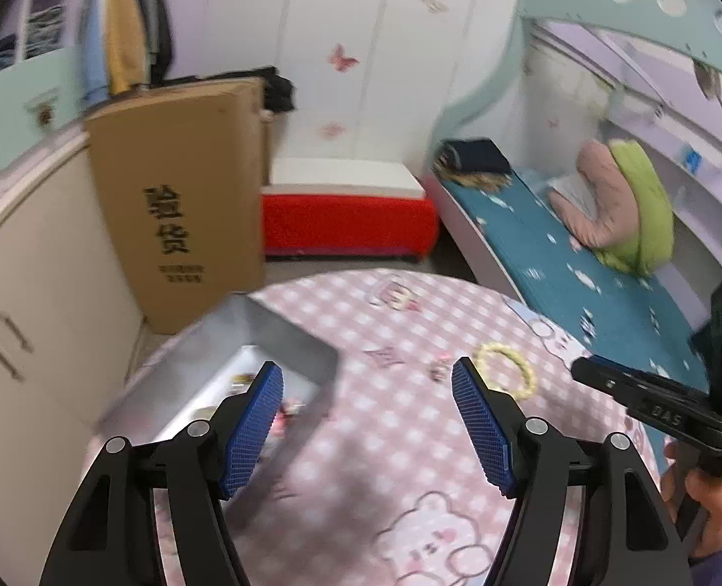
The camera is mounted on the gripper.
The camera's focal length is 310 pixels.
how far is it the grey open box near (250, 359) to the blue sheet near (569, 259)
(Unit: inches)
About 48.1 inches
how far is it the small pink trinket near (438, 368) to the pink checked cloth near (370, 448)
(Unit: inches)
About 3.9 inches
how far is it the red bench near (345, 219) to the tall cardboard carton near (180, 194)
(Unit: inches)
About 27.2 inches
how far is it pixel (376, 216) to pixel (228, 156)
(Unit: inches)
About 28.4 inches
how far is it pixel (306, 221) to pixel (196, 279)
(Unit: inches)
About 19.9 inches
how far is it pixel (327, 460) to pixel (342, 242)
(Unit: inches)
About 45.8 inches
